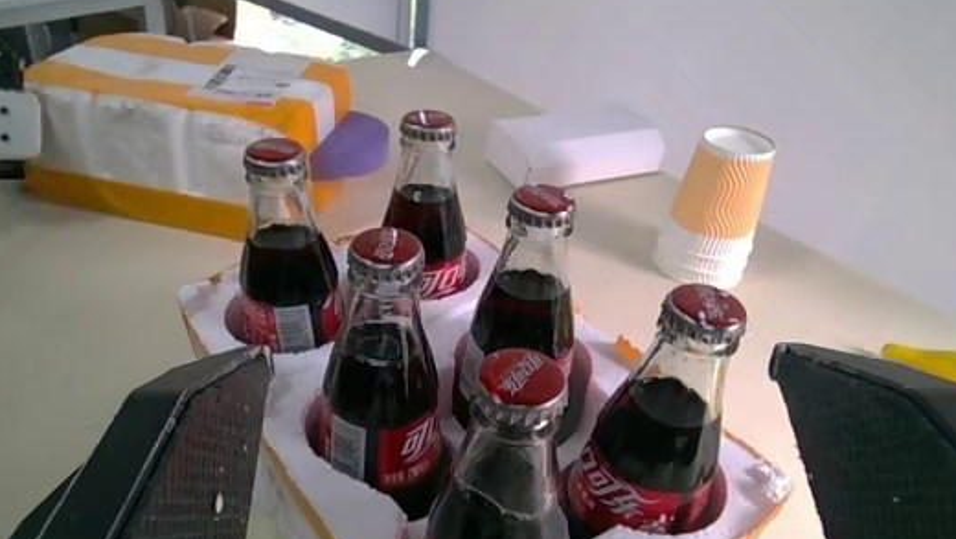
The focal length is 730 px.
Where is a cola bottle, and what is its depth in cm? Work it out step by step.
Pixel: (646, 468)
Edges: (631, 526), (678, 288)
Apparent size = sqrt((678 - 631)^2 + (526 - 288)^2) = 243 px
Actual size ≈ 9.1 cm
Depth = focal length * actual size / apparent size = 730 * 9.1 / 243 = 27.3 cm
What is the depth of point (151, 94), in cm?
56.5
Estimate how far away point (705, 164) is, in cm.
54.3
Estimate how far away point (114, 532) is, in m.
0.06
